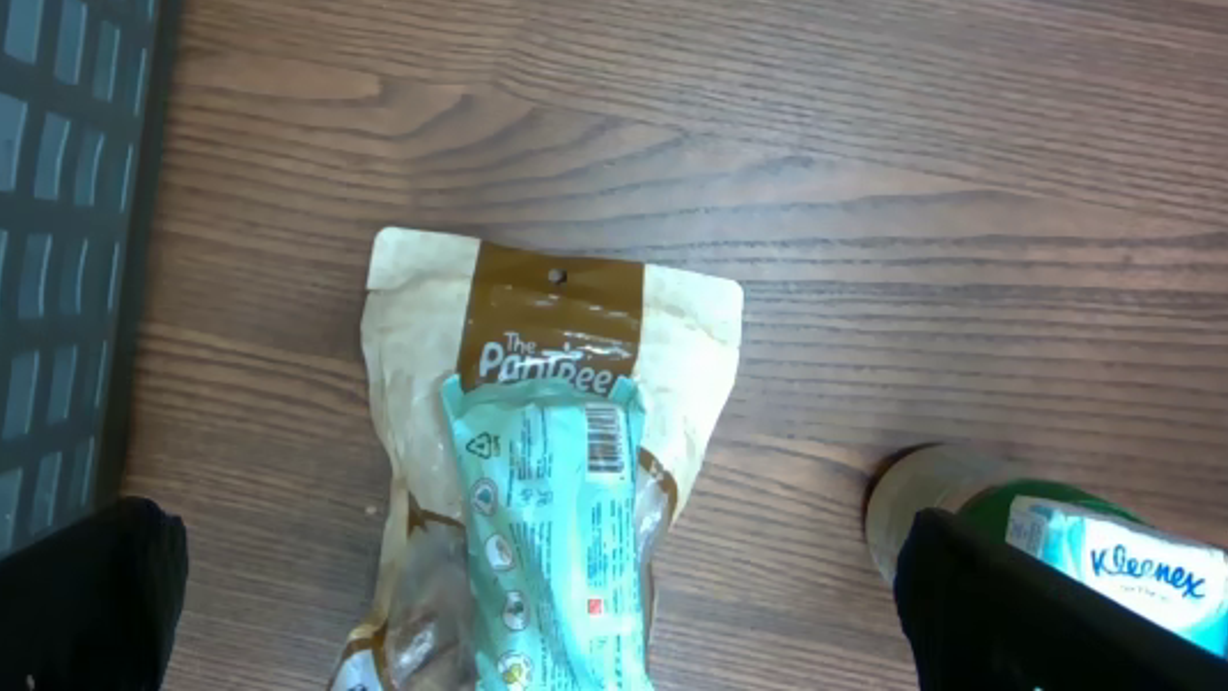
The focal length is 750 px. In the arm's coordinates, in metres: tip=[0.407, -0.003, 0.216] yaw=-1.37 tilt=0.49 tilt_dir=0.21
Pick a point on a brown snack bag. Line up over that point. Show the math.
Brown snack bag: at (492, 313)
Going straight down, the gripper lands at: (533, 390)
Error right in the picture ~ -0.017 m
Error up in the picture ~ 0.028 m
Picture right, in the arm's axes = (cos(yaw), sin(yaw)) = (cos(-1.37), sin(-1.37)) = (0.199, -0.980)
Picture up, in the arm's axes = (-sin(yaw), cos(yaw)) = (0.980, 0.199)
Move = error right * picture right + error up * picture up = -0.017 * (0.199, -0.980) + 0.028 * (0.980, 0.199) = (0.024, 0.022) m
Target = tip + move = (0.407, -0.003) + (0.024, 0.022) = (0.431, 0.019) m
Distance to move = sqrt(0.024**2 + 0.022**2) = 0.033 m
Lined up already (within 0.02 m)? 0.033 >= 0.02, so no
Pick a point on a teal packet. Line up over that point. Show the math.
Teal packet: at (547, 439)
Going straight down, the gripper lands at: (533, 390)
Error right in the picture ~ 0.005 m
Error up in the picture ~ -0.016 m
Picture right, in the arm's axes = (cos(yaw), sin(yaw)) = (cos(-1.37), sin(-1.37)) = (0.199, -0.980)
Picture up, in the arm's axes = (-sin(yaw), cos(yaw)) = (0.980, 0.199)
Move = error right * picture right + error up * picture up = 0.005 * (0.199, -0.980) + (-0.016) * (0.980, 0.199) = (-0.015, -0.008) m
Target = tip + move = (0.407, -0.003) + (-0.015, -0.008) = (0.392, -0.011) m
Distance to move = sqrt((-0.015)**2 + (-0.008)**2) = 0.017 m
Lined up already (within 0.02 m)? 0.017 < 0.02, so yes
